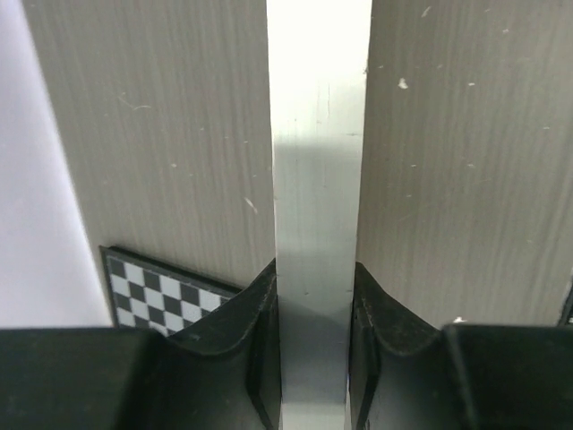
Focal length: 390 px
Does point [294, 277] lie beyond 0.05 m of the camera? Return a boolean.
true
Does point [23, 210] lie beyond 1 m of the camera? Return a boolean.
false
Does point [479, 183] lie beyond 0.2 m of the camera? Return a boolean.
true
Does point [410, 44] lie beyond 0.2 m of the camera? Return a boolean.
true
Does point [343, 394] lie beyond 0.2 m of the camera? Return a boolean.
false
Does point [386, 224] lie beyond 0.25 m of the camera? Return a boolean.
true
